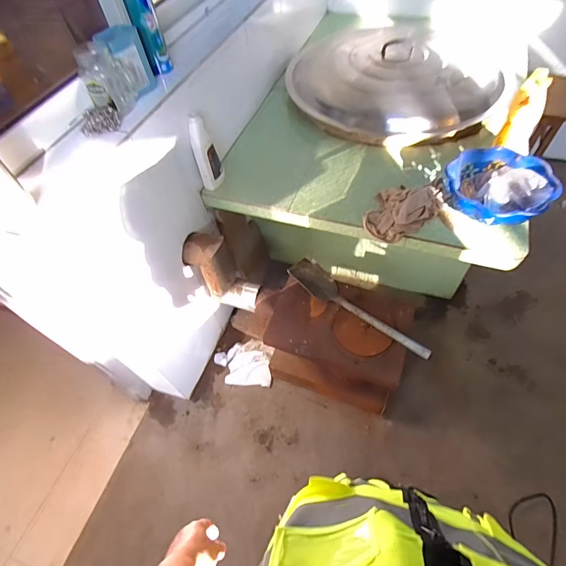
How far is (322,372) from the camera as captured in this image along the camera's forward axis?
129.5cm

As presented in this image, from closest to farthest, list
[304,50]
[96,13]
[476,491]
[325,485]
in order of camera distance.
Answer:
[325,485] < [96,13] < [476,491] < [304,50]

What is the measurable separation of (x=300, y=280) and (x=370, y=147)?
0.486 metres

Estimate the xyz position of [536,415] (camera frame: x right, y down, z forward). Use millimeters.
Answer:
(951, 495, 1328)

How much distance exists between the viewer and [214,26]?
1202 millimetres

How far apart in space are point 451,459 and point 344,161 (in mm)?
1074

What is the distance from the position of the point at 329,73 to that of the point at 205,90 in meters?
0.516

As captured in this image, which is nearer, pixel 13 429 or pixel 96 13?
pixel 96 13

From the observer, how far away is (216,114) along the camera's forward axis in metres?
1.132

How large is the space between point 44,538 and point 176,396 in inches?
24.21

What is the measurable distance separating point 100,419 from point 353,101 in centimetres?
156.5

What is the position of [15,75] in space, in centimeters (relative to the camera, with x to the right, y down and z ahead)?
(-110.4, -85.7, 146.5)

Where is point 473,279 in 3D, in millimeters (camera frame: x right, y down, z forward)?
(913, -15, 1700)

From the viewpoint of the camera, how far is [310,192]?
105.0 centimetres

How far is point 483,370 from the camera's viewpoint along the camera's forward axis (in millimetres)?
1421

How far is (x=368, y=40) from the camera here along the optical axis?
5.621 feet

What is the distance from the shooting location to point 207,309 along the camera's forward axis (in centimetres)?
137.6

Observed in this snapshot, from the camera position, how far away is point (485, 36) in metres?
1.744

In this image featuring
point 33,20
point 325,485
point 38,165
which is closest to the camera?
point 325,485

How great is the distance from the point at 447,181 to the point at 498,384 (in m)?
0.916

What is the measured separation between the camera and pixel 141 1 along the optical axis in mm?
784

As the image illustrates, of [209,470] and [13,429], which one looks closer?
[209,470]

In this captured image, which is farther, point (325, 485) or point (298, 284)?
point (298, 284)
